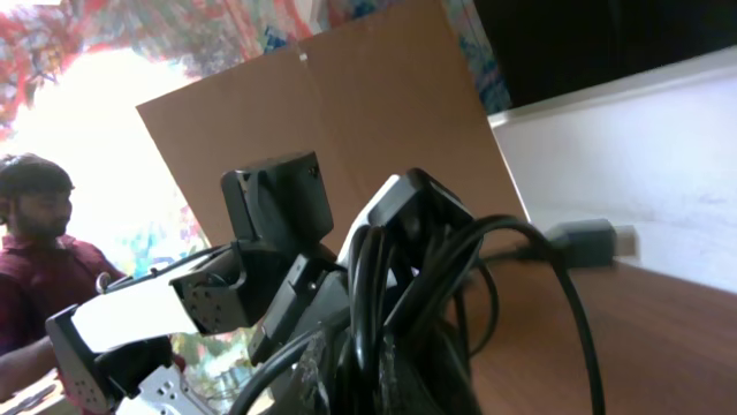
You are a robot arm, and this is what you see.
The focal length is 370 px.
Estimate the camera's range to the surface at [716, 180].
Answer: The surface at [716, 180] sits about 56.7 cm away.
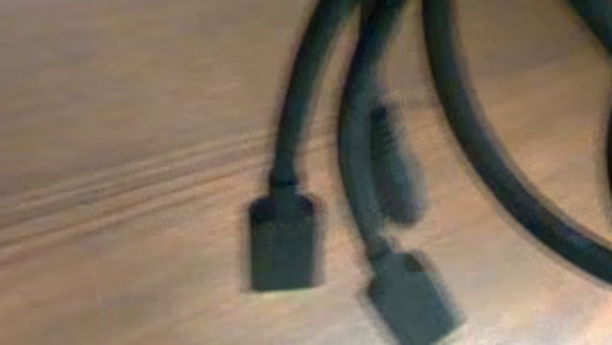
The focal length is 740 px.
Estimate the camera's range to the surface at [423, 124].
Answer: The surface at [423, 124] sits about 61.6 cm away.
